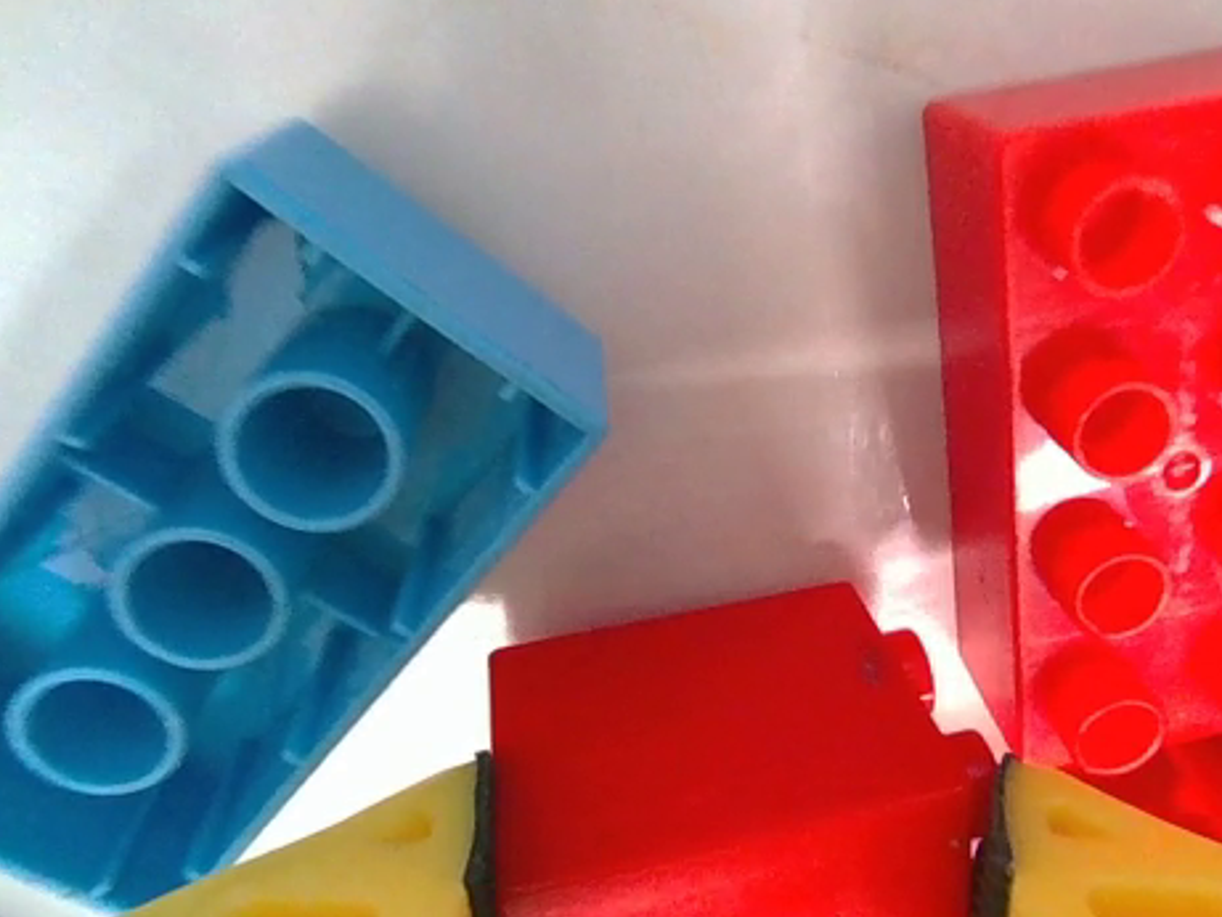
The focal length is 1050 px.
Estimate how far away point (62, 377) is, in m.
0.09
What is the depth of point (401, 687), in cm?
11.2
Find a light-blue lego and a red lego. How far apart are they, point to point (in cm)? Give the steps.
Light-blue lego: pixel (396, 446), depth ≈ 7.6 cm
Red lego: pixel (1157, 226), depth ≈ 8.0 cm
Gap across the image ≈ 6.0 cm
Depth gap = 8.0 − 7.6 = 0.4 cm
Distance = √(gap across the image² + depth gap²) = √(6.0² + 0.4²) = 6.0 cm
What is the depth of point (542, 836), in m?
0.08
